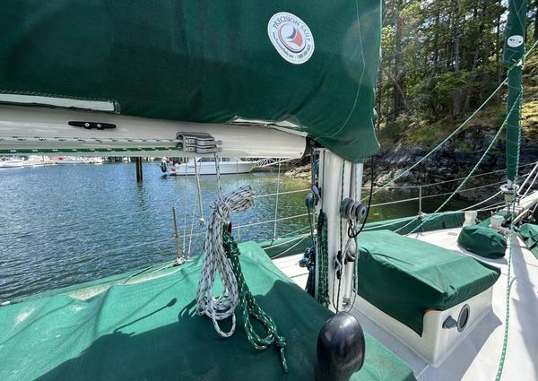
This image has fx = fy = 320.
What's the distance from my viewpoint to the rope coil at 232,277? [centimetres] ~102.2 centimetres.
What's the distance from my viewpoint to the red and blue logo emblem at 290,38? [centimetres] ~87.7 centimetres.
Length of the rope coil at 232,277 (longest side)? [centimetres] ~58.2 centimetres.
How wide is the red and blue logo emblem at 290,38 from the gripper's point of view? [centimetres] ~10.9 centimetres.
Roughly how long would you say the red and blue logo emblem at 290,38 is? [centimetres] ~15.5 centimetres.
